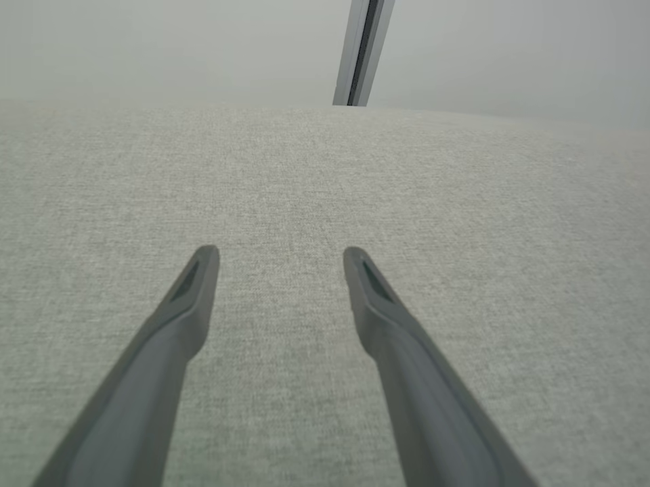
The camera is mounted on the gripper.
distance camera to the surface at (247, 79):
55 cm
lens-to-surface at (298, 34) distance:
52 cm
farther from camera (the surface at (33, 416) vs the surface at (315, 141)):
the surface at (315, 141)
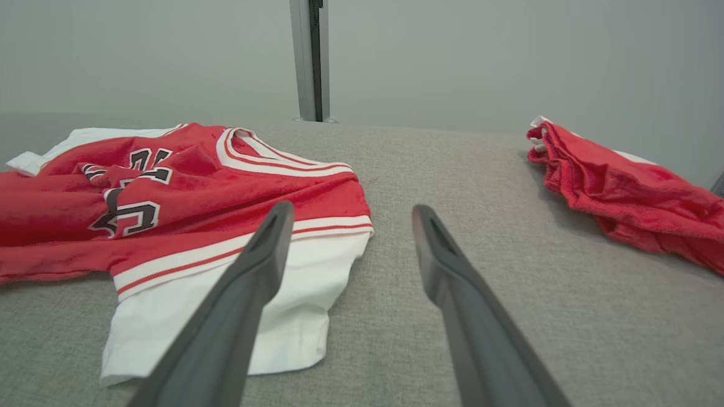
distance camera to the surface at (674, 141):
66 cm
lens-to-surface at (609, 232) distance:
23 cm
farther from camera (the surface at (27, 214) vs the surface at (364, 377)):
the surface at (27, 214)
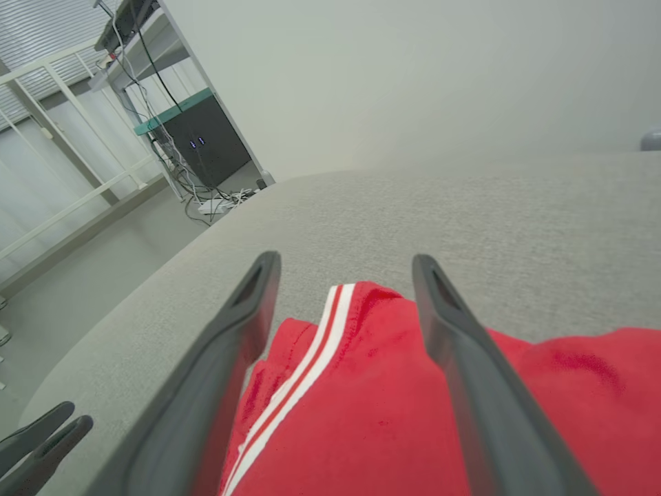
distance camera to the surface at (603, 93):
45 cm
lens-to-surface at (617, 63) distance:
42 cm
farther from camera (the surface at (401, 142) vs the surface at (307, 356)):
the surface at (401, 142)
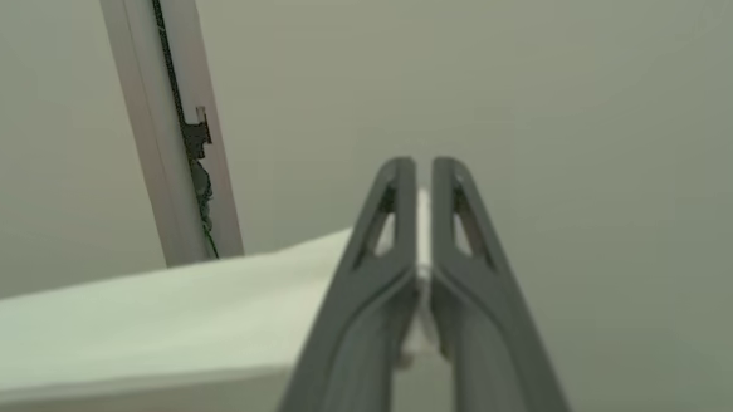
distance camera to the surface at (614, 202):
55 cm
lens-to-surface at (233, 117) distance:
56 cm
